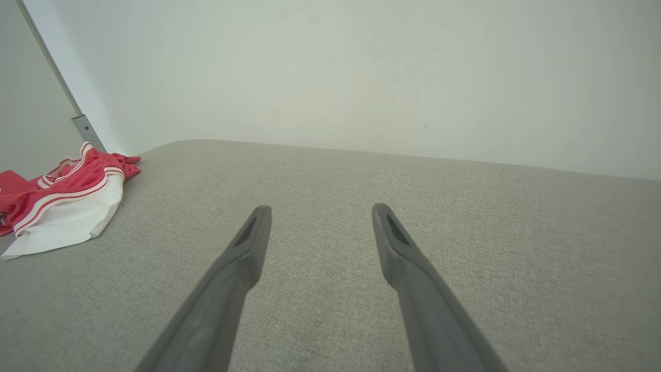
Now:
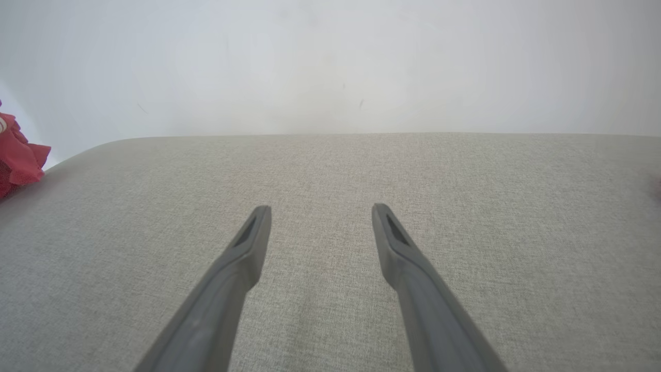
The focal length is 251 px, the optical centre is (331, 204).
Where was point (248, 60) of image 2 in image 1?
[320, 81]
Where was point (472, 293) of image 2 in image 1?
[586, 342]
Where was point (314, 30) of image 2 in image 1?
[390, 56]
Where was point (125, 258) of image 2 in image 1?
hidden
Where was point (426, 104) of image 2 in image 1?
[496, 134]
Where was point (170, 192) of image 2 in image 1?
[257, 202]
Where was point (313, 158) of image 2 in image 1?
[391, 182]
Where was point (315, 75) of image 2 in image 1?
[384, 98]
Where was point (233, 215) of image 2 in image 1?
[322, 231]
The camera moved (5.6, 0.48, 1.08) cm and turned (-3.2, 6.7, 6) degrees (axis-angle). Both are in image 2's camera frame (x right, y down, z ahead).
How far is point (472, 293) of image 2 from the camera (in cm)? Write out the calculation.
In image 1: (586, 342)
Lens distortion: too large to triangulate
Depth ~ 15.0 cm
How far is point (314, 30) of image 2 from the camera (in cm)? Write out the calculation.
In image 1: (390, 56)
Lens distortion: small
Without the rotation = (390, 56) rotated by (3.2, -6.7, -6) degrees = (345, 35)
Parallax in x = 345 - 314 = 31 px
Pixels from centre = 345 - 331 = 14 px
Depth = (focal length * move right - pixels from centre * move ahead) / parallax = (251 * 5.6 - 14 * 1.08) / 31 = (1405.6 - 15.12) / 31 = 1390.48 / 31 = 44.9 cm
